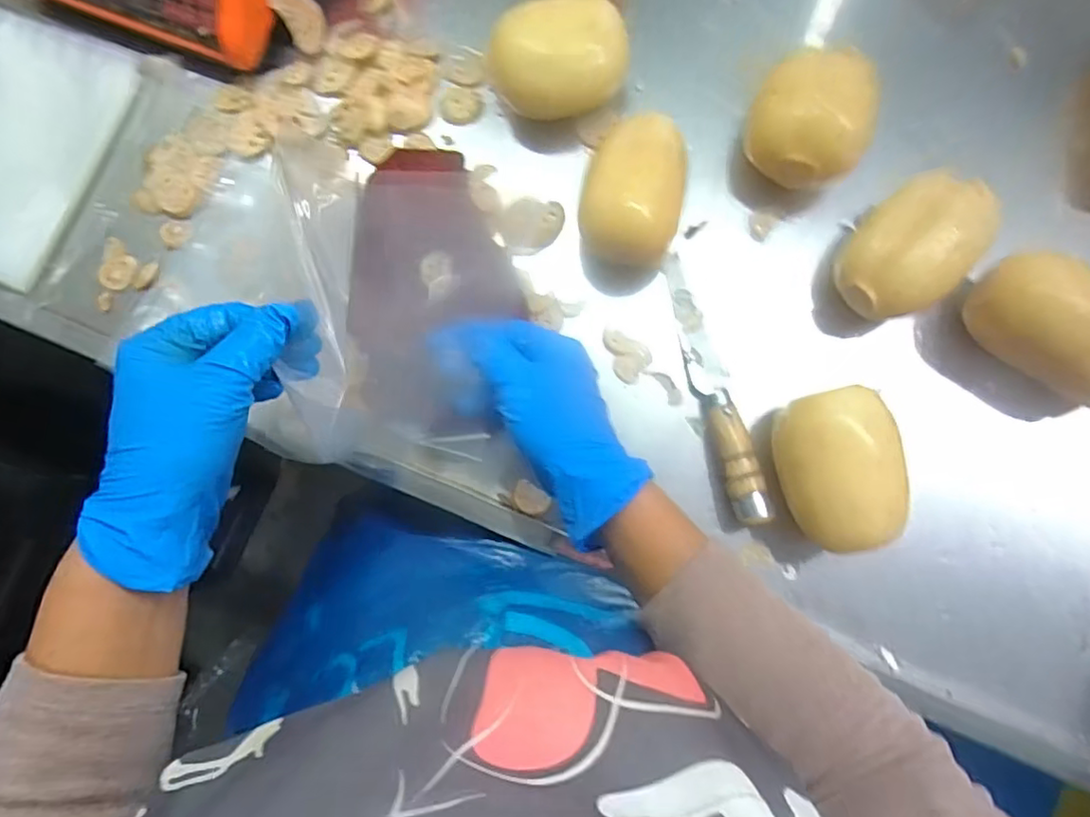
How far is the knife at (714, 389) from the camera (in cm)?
44.0
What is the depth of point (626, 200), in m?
0.405
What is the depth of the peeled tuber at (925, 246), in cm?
42.0
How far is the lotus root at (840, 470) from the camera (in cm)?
40.7
